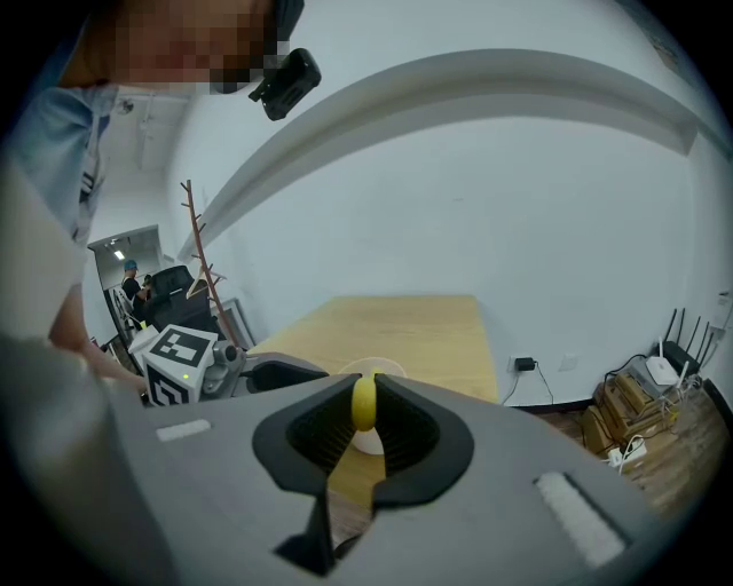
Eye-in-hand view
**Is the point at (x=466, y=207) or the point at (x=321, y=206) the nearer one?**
The point at (x=466, y=207).

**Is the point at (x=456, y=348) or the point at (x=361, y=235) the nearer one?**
The point at (x=456, y=348).

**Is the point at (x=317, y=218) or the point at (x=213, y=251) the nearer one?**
The point at (x=317, y=218).

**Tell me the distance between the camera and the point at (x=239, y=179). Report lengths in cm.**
72.4 centimeters.

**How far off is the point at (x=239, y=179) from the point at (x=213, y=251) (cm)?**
104.2 centimeters.

